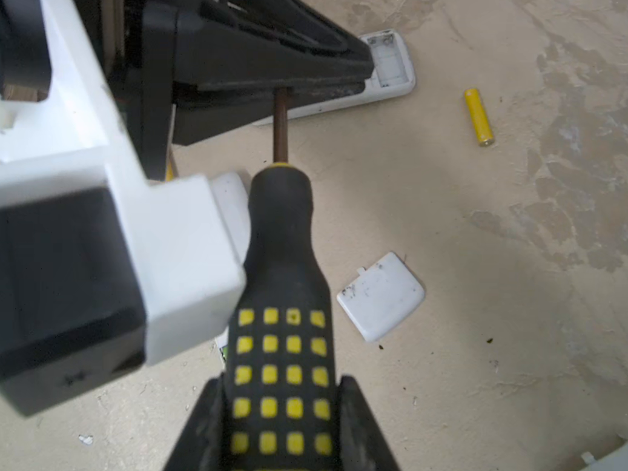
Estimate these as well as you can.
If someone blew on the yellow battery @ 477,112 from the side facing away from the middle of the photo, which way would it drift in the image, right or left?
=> left
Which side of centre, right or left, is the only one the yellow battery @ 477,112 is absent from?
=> left
